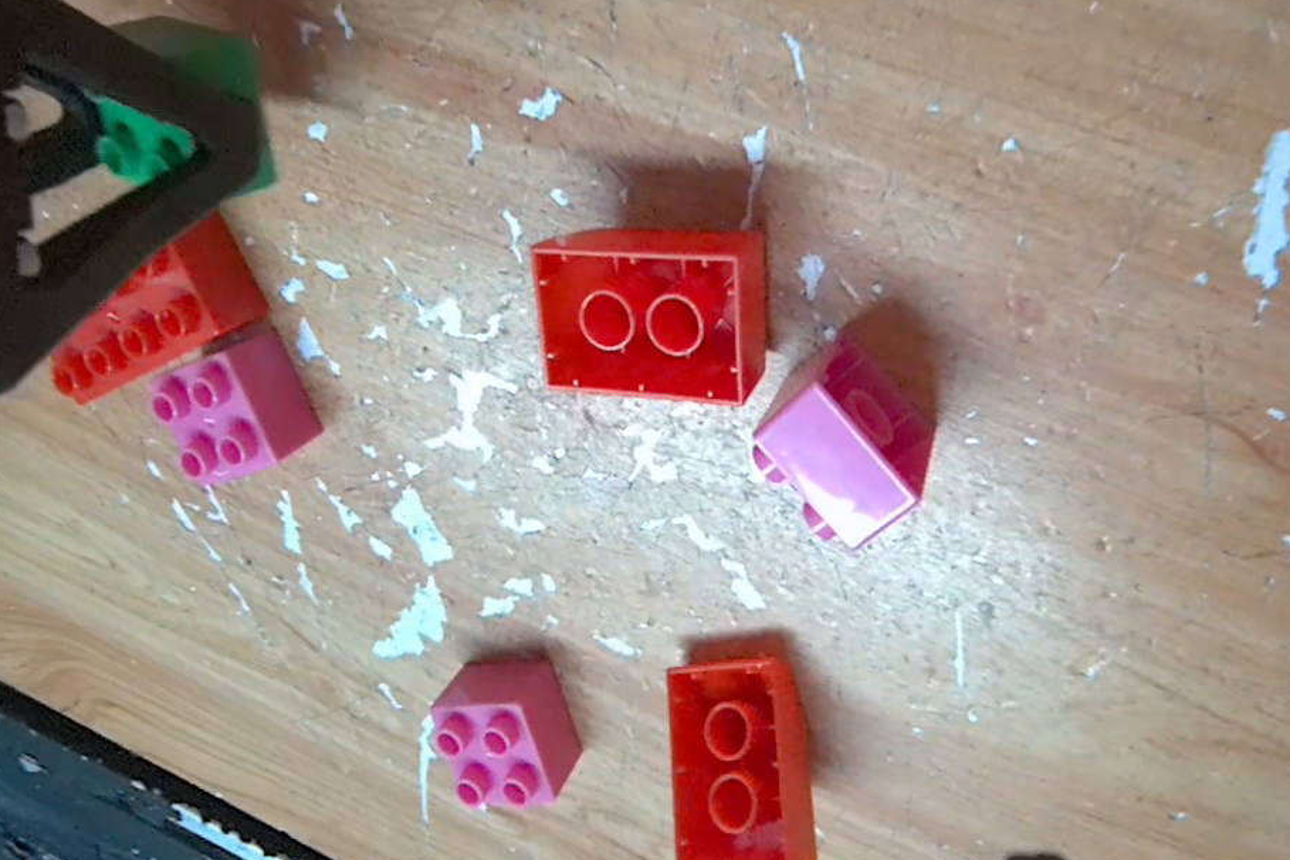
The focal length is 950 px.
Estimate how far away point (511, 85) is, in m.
0.225
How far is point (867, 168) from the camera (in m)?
0.205
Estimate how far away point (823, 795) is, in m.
0.265
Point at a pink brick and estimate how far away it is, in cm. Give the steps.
Pixel: (236, 410)
Edge pixels: (175, 440), (298, 379)
Span in the image = sqrt((298 - 175)^2 + (440 - 379)^2) = 137 px
Actual span: about 3.8 cm
Depth = focal length * actual span / span in the image = 950 * 3.8 / 137 = 26.4 cm
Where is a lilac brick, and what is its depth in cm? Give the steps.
Pixel: (842, 440)
Edge pixels: (793, 390), (905, 514)
Span in the image = sqrt((905 - 793)^2 + (514 - 390)^2) = 167 px
Actual span: about 3.3 cm
Depth = focal length * actual span / span in the image = 950 * 3.3 / 167 = 18.8 cm
